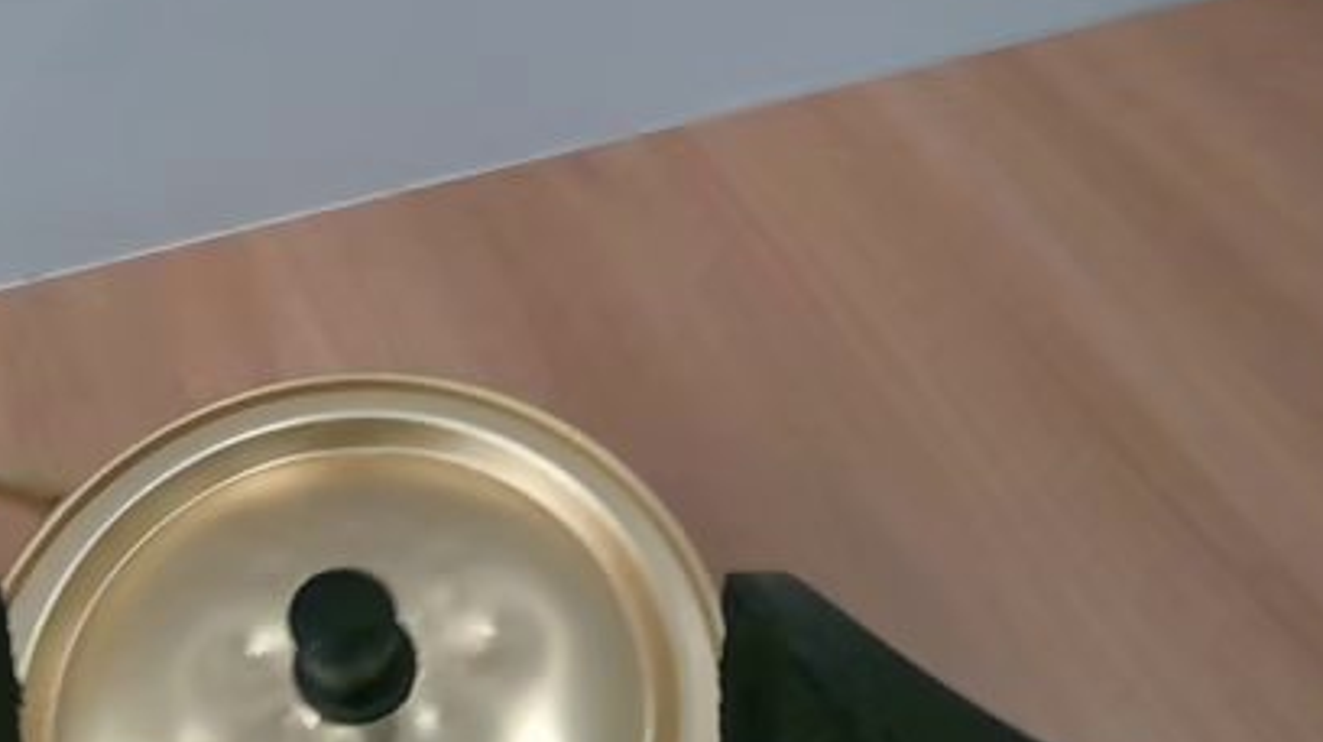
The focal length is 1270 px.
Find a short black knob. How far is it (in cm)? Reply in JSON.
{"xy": [358, 662], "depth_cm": 26.1}
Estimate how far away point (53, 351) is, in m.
0.45
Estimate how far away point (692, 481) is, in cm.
40.8
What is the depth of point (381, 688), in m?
0.27
